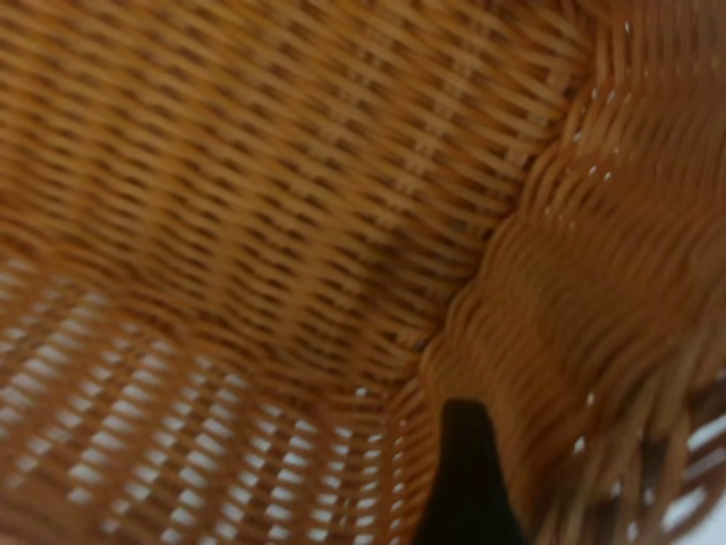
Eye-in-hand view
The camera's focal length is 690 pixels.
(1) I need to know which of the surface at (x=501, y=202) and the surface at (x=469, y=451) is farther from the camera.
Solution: The surface at (x=501, y=202).
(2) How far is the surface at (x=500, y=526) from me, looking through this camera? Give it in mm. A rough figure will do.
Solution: Around 87 millimetres.
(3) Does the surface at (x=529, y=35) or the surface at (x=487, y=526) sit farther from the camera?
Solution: The surface at (x=529, y=35).
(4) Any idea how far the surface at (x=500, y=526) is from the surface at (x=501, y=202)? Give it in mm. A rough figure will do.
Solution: Around 123 millimetres.
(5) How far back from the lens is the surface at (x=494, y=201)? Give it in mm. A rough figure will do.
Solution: Around 196 millimetres.
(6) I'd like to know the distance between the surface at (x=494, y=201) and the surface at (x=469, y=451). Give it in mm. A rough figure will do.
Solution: Around 105 millimetres.
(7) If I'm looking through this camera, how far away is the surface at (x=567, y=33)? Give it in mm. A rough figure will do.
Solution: Around 180 millimetres.
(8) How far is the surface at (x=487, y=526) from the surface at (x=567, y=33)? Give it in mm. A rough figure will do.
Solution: Around 138 millimetres.
